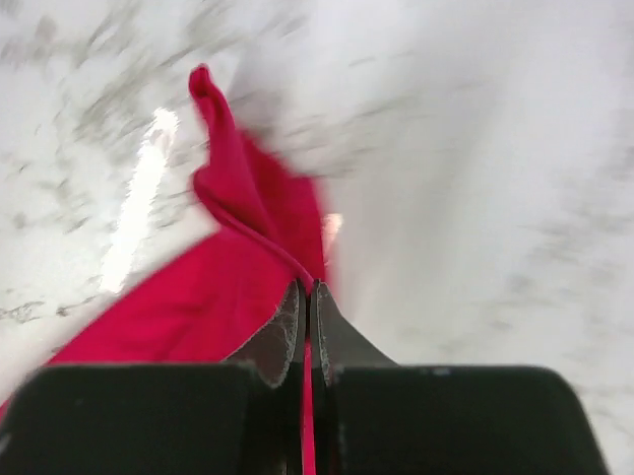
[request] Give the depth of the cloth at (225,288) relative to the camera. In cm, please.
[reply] 22.9
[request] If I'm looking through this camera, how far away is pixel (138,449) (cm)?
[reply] 3.0
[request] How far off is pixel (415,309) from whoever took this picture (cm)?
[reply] 25.7
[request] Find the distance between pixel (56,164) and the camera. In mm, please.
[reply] 210
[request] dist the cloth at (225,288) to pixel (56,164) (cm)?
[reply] 11.2
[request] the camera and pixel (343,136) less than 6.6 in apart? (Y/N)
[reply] N
